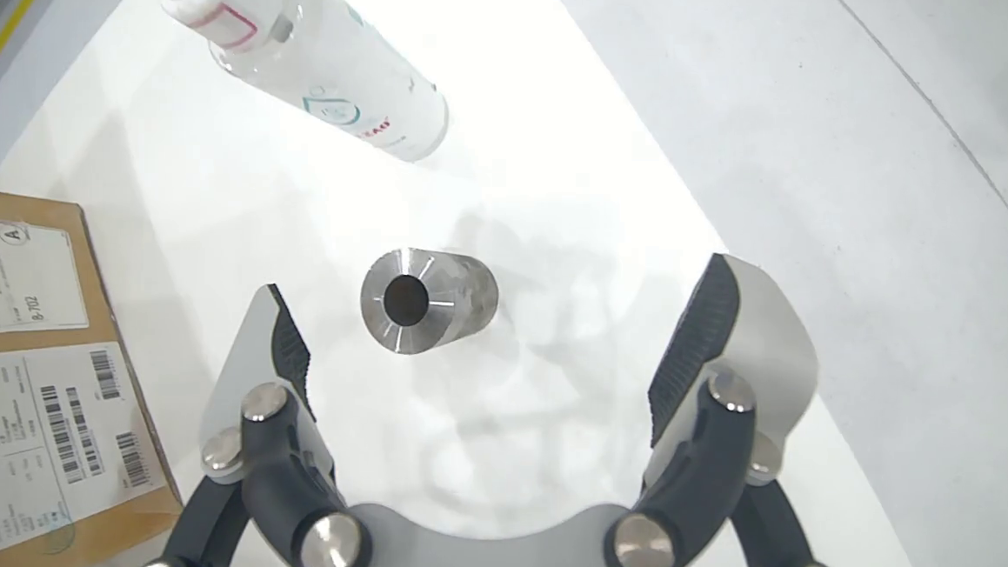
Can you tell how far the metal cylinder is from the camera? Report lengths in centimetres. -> approx. 14 cm
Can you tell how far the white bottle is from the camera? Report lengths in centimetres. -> approx. 13 cm
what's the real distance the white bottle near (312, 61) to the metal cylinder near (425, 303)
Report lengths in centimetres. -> approx. 8 cm
